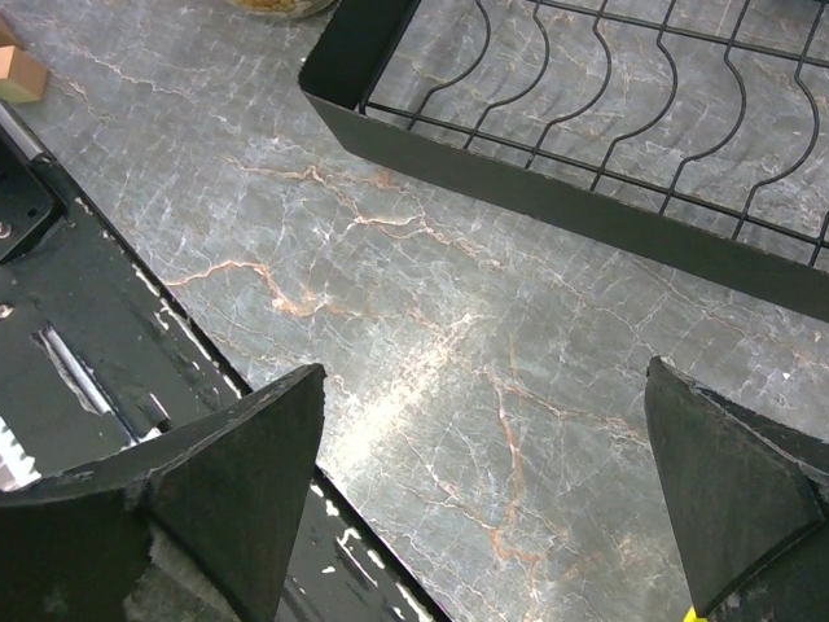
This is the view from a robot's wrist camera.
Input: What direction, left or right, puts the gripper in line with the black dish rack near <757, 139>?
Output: right
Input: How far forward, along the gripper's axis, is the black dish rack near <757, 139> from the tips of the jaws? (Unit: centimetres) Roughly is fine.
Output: 18
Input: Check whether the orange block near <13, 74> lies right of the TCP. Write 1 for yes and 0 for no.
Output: 0
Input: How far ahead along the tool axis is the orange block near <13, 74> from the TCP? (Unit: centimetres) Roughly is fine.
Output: 27
